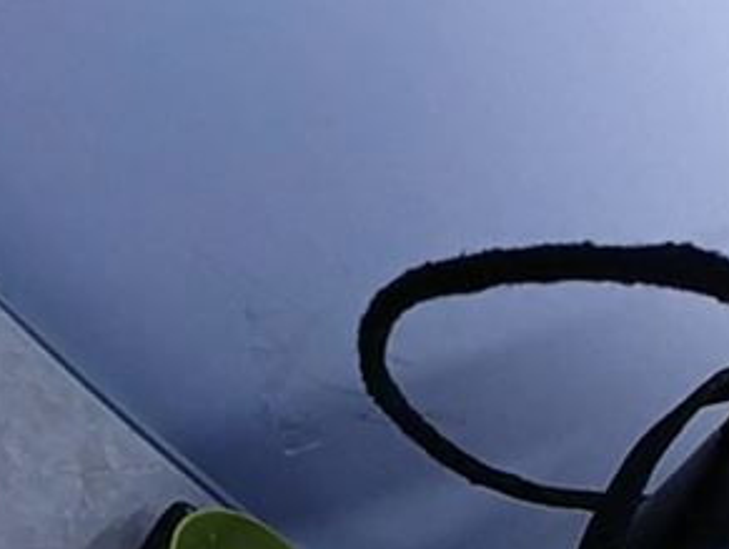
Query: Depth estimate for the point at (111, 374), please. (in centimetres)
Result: 75.0 cm.
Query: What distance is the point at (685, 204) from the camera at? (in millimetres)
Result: 618 mm.
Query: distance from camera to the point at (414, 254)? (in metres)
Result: 0.670 m.
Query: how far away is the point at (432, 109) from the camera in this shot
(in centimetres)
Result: 64.3 cm.
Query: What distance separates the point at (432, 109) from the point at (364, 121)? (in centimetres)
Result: 5.2 cm.
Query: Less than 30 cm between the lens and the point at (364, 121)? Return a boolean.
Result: False
